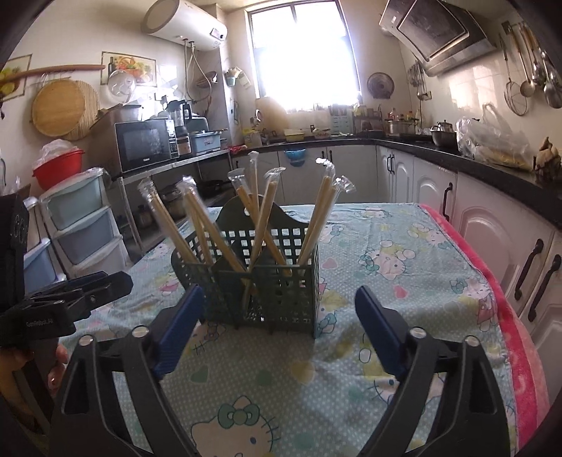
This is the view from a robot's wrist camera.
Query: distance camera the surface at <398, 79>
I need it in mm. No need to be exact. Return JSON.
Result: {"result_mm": 1563}
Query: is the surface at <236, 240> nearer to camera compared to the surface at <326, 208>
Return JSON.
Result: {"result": false}
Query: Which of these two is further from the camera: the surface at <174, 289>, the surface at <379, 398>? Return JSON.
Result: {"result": "surface at <174, 289>"}
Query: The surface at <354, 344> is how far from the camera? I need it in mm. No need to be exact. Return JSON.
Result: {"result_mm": 219}
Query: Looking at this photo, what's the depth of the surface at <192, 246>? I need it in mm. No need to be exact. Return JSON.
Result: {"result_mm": 292}
